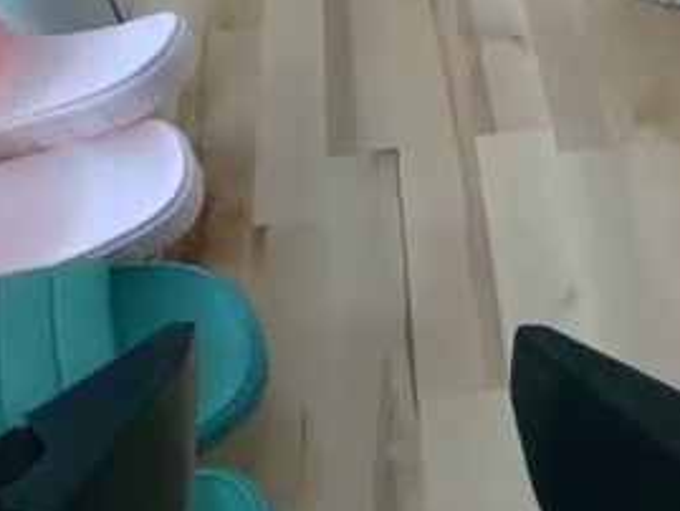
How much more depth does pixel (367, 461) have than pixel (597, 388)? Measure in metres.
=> 0.315
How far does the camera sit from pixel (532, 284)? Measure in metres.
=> 0.438
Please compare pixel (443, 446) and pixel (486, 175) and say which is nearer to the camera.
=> pixel (443, 446)
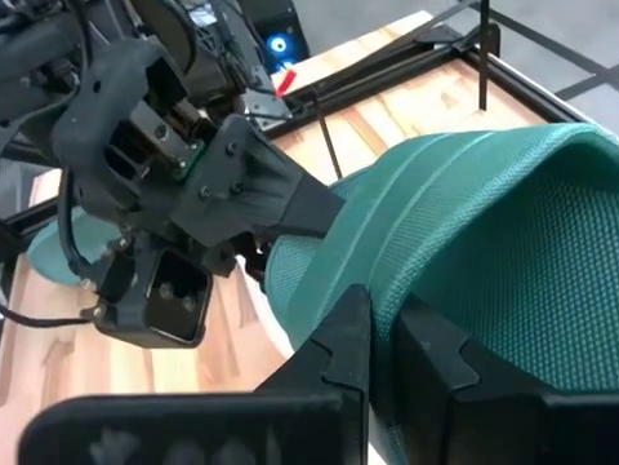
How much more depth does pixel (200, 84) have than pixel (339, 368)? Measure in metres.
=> 0.471
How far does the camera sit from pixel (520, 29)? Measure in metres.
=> 2.127
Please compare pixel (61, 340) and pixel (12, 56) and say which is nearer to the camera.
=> pixel (12, 56)
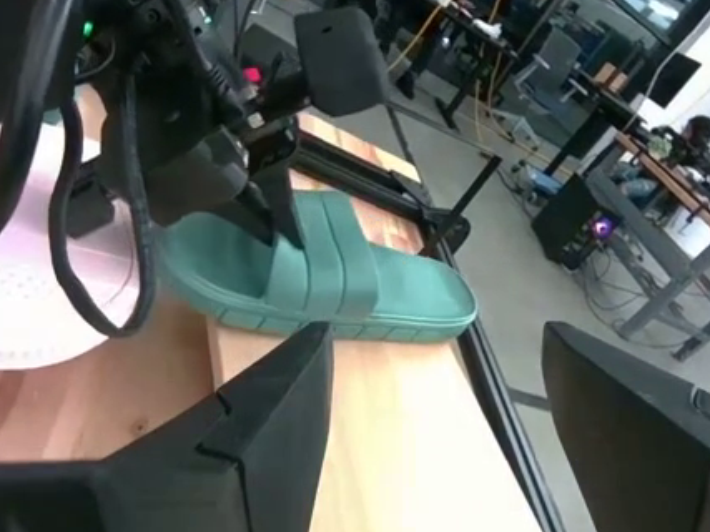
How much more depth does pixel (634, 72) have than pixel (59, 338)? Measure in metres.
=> 3.516
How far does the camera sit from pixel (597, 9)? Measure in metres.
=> 4.244
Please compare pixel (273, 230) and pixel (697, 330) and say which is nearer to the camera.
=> pixel (273, 230)
